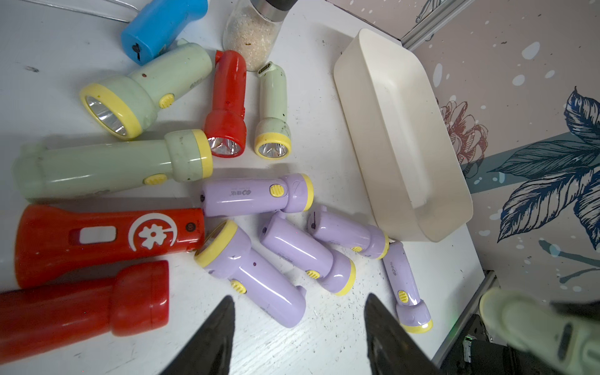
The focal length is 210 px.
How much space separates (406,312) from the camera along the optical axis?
1.052ft

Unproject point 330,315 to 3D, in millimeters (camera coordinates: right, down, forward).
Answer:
(42, 161, 273)

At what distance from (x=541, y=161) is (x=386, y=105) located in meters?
0.410

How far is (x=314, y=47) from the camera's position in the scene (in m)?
0.405

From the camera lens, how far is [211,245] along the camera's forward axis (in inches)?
6.92

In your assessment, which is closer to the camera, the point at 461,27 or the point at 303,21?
the point at 303,21

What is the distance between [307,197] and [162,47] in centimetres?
21.1

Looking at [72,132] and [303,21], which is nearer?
[72,132]

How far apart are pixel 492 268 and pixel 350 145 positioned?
0.613 m

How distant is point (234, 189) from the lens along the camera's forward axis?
20.4 cm

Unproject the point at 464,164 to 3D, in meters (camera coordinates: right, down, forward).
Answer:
(0.510, -0.055, 0.647)

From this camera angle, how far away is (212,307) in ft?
0.664

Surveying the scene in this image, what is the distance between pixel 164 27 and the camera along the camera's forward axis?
21.1 centimetres

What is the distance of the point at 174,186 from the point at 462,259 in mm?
648

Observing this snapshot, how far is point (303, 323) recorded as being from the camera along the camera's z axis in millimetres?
249

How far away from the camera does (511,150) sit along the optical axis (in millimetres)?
561
